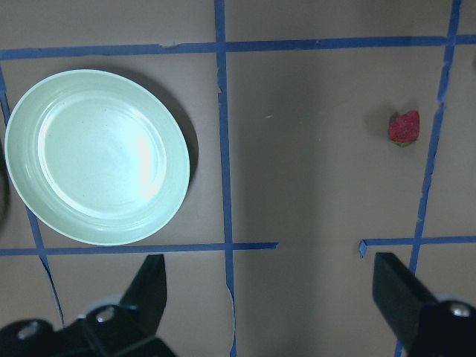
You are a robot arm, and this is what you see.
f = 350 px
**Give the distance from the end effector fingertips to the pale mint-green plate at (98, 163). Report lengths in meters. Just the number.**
0.301

